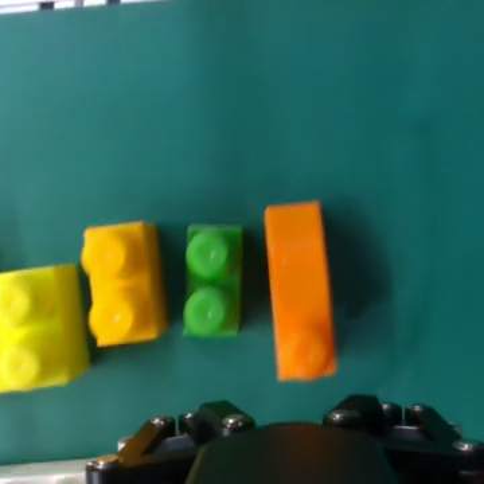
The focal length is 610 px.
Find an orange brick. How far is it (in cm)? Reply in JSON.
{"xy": [292, 221], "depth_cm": 34.4}
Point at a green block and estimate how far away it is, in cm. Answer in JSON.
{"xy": [214, 246], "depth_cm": 33.1}
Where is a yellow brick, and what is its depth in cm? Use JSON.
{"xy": [16, 308], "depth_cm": 30.9}
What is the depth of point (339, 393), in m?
0.374
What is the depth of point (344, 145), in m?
0.370
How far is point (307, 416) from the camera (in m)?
0.373
